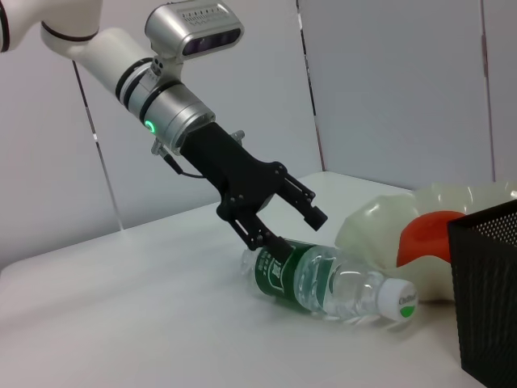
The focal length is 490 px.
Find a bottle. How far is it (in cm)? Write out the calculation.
Position in the image: (333, 283)
Edge pixels: (321, 313), (338, 249)
Span in pixels = √((338 - 321)² + (313 - 249)²) = 66 px
Physical span ≈ 5.8 cm
Depth = focal length · physical span / span in pixels = 490 · 5.8 / 66 = 43.1 cm
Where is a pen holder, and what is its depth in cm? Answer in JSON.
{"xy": [483, 236], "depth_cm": 28.3}
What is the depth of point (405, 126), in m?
0.73
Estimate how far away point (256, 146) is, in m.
0.92
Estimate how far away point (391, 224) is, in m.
0.54
